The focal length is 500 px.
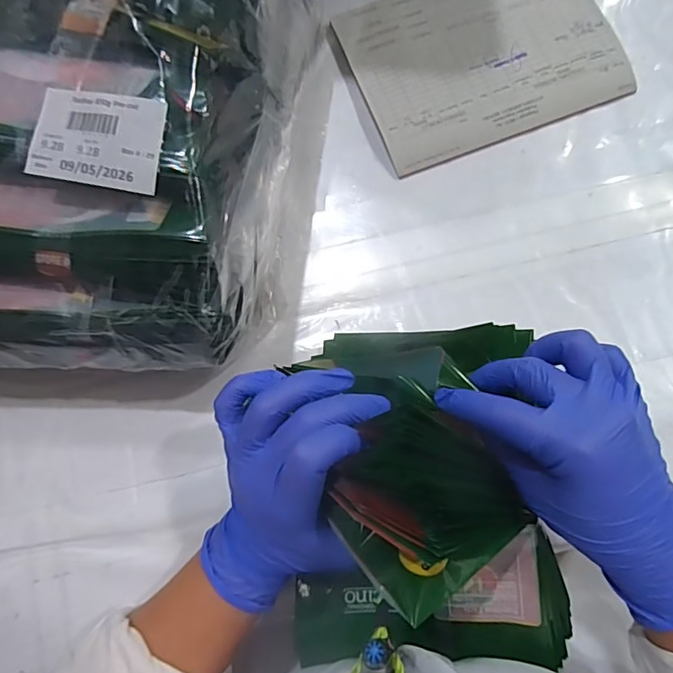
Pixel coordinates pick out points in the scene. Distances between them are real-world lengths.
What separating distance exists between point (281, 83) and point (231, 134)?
0.076 metres

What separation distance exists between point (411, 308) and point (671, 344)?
0.193 meters

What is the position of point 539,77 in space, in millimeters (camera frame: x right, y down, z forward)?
(168, -211, 395)

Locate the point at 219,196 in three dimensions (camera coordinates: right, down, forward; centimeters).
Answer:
(-6.4, -8.0, 30.0)

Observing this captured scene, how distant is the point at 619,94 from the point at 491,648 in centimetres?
42.9

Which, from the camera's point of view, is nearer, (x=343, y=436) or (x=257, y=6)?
(x=343, y=436)

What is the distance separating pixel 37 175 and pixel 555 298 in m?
0.332

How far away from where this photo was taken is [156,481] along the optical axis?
1.201ft

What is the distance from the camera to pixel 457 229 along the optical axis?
0.384 meters

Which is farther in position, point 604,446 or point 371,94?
point 371,94

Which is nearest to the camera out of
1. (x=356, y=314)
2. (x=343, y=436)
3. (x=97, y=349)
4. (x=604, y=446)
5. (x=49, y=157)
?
(x=604, y=446)

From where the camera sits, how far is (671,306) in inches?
13.49

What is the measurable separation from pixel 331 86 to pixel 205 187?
0.204 metres

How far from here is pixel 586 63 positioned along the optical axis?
39.5 centimetres

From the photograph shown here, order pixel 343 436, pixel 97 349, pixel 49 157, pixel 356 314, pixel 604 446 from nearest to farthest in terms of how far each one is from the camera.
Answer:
pixel 604 446 < pixel 343 436 < pixel 49 157 < pixel 97 349 < pixel 356 314

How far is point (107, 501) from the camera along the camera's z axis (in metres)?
0.367

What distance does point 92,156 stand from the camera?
291 millimetres

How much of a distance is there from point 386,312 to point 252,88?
170 mm

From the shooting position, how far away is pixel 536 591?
0.262 metres

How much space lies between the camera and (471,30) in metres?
0.419

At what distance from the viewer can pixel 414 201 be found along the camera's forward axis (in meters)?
0.396

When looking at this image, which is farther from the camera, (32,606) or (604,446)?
(32,606)

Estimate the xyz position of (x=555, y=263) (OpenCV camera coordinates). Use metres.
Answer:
(0.168, -0.055, 0.360)
